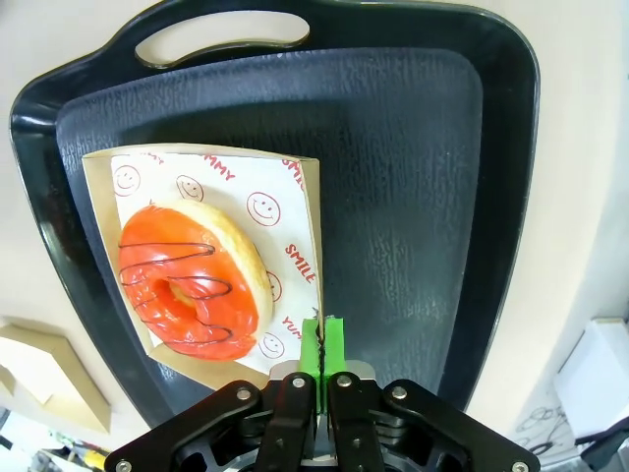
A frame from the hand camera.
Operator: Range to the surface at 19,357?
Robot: 28.5cm
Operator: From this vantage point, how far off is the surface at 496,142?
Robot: 15.4cm
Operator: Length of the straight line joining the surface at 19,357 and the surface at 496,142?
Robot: 48.0cm
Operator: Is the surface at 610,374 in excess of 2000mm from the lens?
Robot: no
